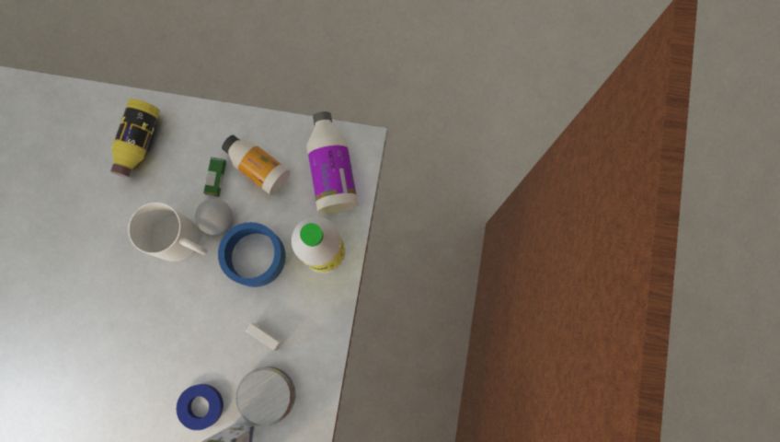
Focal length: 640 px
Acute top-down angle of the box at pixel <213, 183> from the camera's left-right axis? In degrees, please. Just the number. 82
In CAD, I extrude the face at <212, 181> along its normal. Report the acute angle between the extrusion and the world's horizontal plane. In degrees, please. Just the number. 90
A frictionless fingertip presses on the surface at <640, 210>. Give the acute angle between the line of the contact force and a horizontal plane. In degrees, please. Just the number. 0
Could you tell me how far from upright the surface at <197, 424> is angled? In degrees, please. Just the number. 90
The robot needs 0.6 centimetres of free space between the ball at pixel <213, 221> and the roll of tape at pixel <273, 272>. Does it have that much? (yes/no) Yes
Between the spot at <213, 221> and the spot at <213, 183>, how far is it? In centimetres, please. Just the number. 7.8
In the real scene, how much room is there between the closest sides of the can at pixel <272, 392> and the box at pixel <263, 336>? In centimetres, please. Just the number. 2.6
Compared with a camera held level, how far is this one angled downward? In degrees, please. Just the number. 79
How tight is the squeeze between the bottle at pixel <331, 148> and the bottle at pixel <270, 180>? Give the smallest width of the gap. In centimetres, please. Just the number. 3.3
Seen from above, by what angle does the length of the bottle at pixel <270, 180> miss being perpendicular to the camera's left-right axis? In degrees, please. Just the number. 53
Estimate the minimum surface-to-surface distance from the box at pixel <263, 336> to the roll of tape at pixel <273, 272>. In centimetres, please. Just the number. 5.6
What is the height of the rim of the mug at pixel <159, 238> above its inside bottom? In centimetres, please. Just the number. 9.0
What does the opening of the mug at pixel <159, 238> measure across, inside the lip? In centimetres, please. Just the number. 7.3
